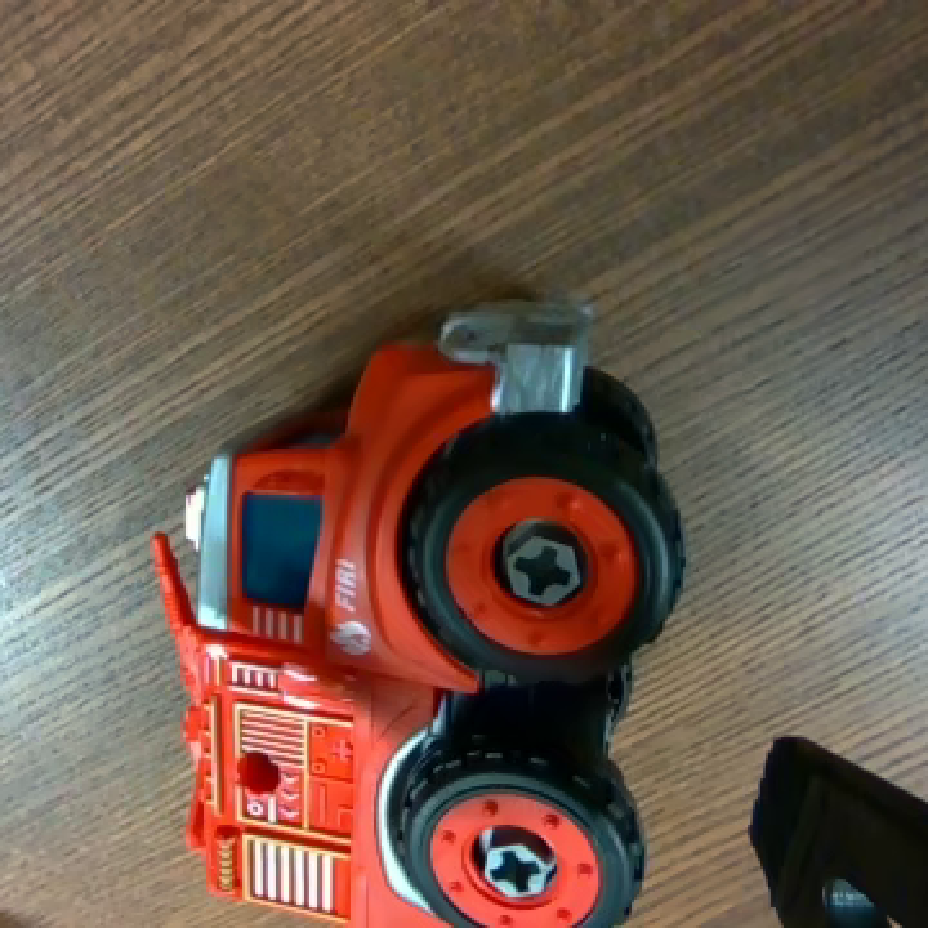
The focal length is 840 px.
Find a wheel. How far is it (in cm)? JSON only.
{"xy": [545, 555], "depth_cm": 9.8}
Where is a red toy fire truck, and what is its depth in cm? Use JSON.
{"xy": [436, 529], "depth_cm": 10.2}
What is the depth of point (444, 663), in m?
0.108
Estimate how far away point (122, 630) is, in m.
0.174
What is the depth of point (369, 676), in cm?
11.6
